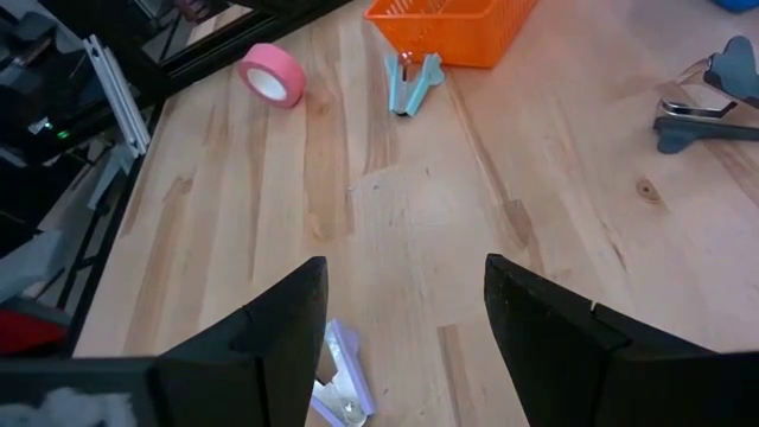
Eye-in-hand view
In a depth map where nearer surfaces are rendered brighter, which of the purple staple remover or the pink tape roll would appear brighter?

the purple staple remover

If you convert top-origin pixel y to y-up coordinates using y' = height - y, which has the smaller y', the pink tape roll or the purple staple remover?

the purple staple remover

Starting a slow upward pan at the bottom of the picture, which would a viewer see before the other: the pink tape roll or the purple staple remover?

the purple staple remover

